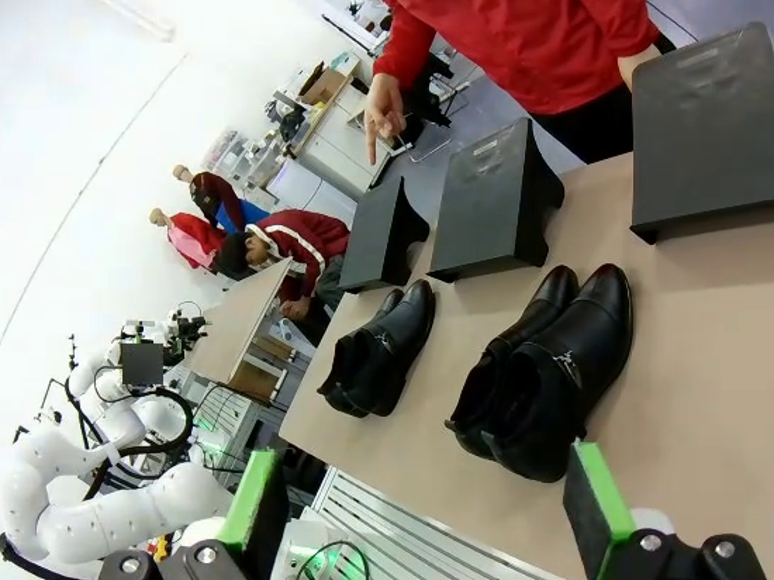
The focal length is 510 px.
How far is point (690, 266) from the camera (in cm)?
51.8
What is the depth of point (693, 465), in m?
0.408
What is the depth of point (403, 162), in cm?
458.8
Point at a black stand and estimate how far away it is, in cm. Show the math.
Position in the image: (389, 225)
Edge pixels: (377, 286), (402, 179)
Size in the image = sqrt((402 - 377)^2 + (286 - 179)^2) = 110 px
Physical size: about 24.3 cm
Distance = focal length * physical size / size in the image = 510 * 24.3 / 110 = 112.7 cm
